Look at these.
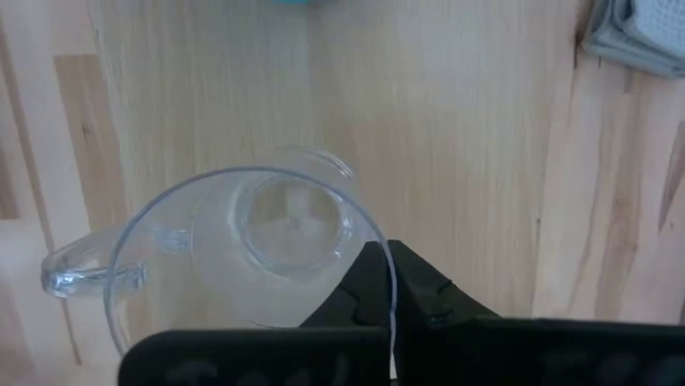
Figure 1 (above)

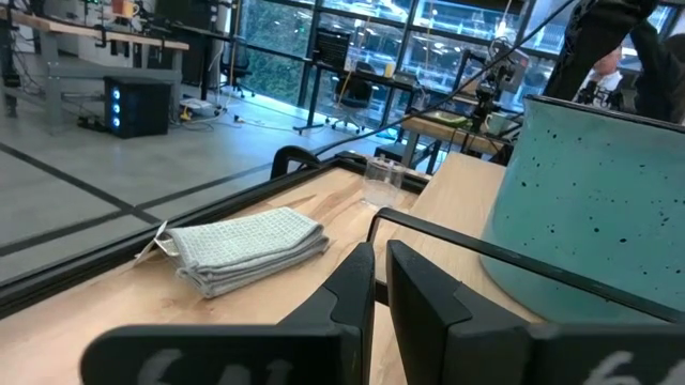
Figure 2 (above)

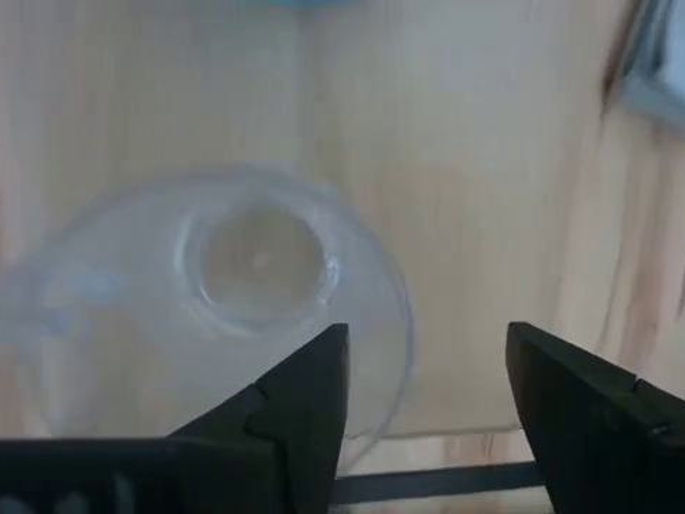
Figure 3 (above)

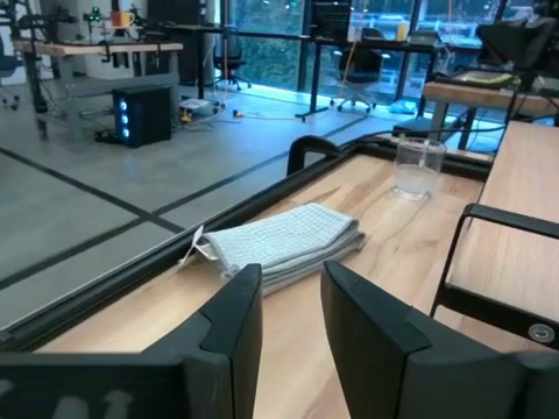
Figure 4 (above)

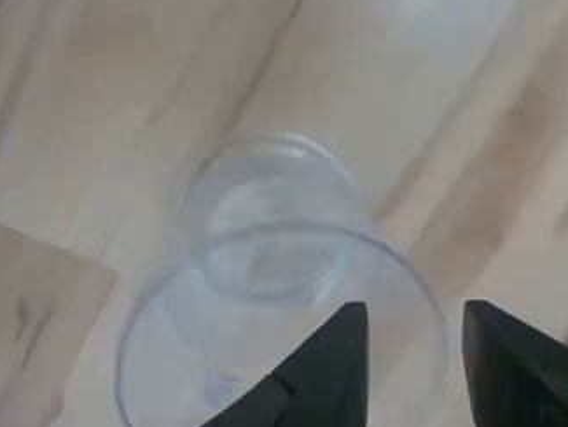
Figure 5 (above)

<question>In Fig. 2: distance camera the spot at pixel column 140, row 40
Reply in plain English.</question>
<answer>About 300.4 cm from the camera.</answer>
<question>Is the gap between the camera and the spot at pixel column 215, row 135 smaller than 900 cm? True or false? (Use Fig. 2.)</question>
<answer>True.</answer>
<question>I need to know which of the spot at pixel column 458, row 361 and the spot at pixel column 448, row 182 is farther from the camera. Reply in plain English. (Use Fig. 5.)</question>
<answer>Looks like the spot at pixel column 458, row 361.</answer>
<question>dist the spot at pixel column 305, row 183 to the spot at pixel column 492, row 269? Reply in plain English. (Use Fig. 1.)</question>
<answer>About 19.7 cm apart.</answer>
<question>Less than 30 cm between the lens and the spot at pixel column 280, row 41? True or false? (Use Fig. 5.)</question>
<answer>True.</answer>
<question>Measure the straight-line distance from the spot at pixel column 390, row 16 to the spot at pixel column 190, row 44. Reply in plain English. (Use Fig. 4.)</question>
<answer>Roughly 219.1 cm in a straight line.</answer>
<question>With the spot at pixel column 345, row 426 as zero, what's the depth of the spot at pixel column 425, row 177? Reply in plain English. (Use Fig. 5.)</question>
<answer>The spot at pixel column 425, row 177 sits 13.3 cm further back.</answer>
